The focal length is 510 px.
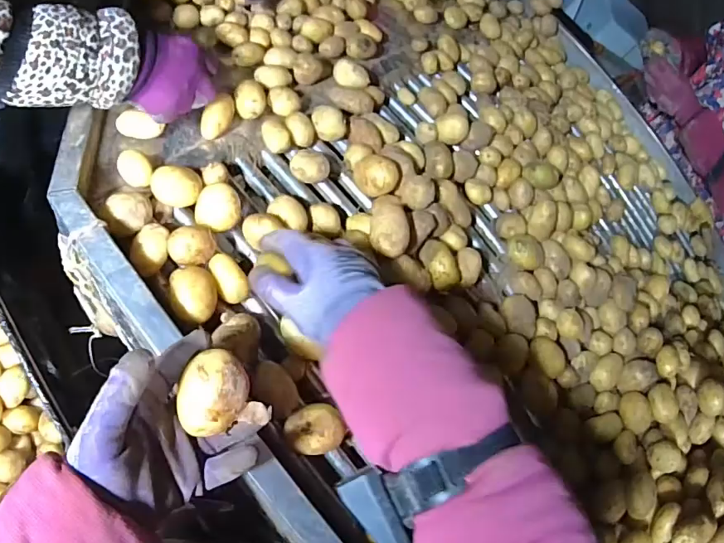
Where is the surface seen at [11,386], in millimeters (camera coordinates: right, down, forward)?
(-459, 156, 550)

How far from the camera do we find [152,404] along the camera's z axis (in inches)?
12.11

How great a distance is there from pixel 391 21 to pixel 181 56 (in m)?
0.42

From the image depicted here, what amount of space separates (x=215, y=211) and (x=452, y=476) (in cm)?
30.9

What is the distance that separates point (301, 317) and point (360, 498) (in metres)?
0.14

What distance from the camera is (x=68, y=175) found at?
1.262 feet

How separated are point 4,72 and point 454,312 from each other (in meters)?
0.47

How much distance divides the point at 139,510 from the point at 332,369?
16.1 cm

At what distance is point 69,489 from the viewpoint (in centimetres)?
23.6

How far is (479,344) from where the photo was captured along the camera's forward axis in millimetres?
541

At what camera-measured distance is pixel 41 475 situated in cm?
24.0

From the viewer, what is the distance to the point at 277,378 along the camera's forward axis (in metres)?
0.41

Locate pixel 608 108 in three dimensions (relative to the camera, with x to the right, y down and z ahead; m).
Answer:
(0.492, -0.300, 0.859)

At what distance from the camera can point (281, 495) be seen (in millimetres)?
364

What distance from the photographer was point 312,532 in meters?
0.36

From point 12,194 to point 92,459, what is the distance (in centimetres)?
70.9

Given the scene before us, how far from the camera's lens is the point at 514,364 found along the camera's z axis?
0.55 m

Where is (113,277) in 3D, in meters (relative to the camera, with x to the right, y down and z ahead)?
(-0.193, 0.004, 0.365)
